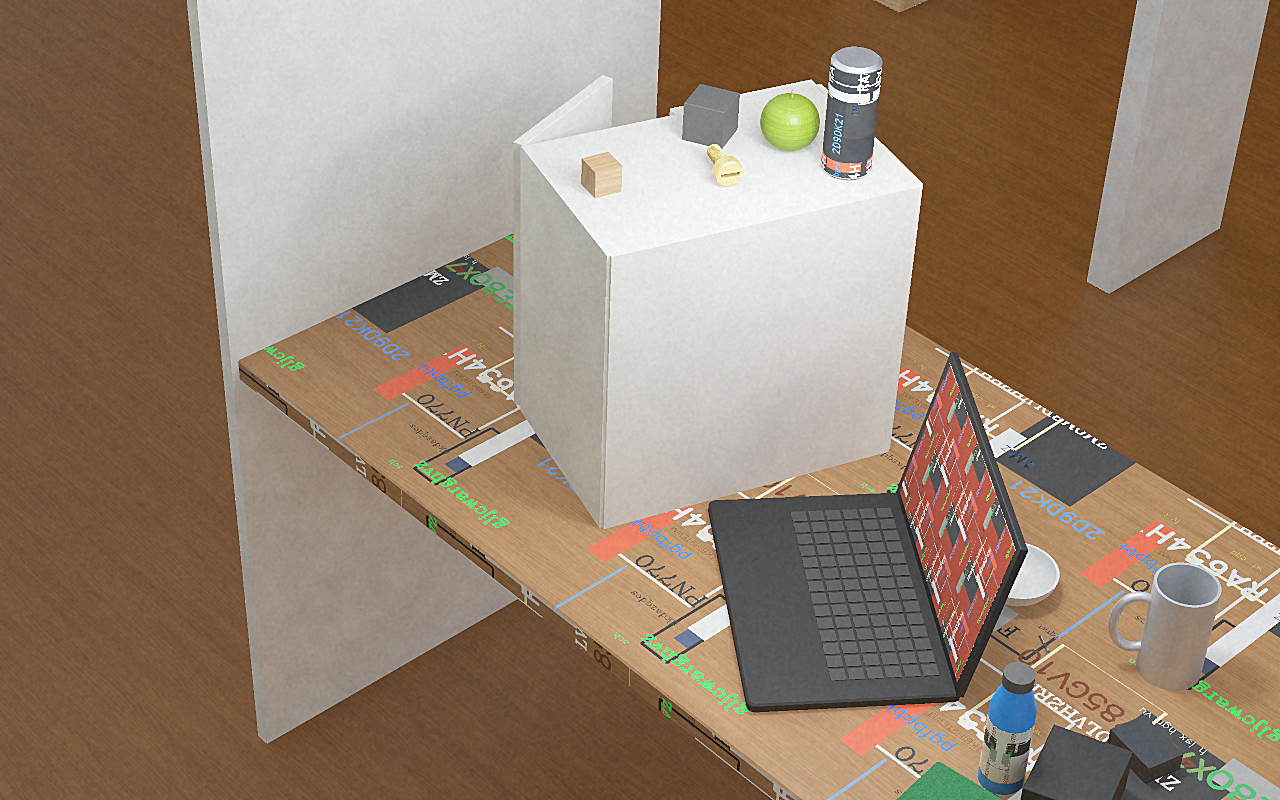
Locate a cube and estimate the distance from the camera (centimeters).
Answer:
[601,175], 237.2 centimeters

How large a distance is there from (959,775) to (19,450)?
191.6 cm

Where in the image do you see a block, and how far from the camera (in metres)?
[710, 116], 2.452 metres

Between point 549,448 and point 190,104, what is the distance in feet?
6.869

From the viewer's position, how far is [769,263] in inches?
94.29

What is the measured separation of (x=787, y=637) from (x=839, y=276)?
0.387 meters

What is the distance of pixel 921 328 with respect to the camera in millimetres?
3941

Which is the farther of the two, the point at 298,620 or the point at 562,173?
the point at 298,620

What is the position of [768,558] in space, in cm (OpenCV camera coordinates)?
(13.7, 16.9, 246.8)

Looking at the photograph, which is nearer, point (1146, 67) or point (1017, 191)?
point (1146, 67)

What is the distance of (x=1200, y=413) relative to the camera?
3.775 meters

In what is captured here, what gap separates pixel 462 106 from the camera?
9.185ft

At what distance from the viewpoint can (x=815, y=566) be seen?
245.8 centimetres

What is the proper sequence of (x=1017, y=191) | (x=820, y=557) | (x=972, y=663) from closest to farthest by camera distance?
(x=972, y=663)
(x=820, y=557)
(x=1017, y=191)

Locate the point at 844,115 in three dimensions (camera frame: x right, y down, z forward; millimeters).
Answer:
(211, -293, 2379)

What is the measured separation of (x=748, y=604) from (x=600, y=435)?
0.237 m

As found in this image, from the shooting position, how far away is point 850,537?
2498mm

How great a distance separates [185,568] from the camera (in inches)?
133.72

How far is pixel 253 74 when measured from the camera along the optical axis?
2.546 meters
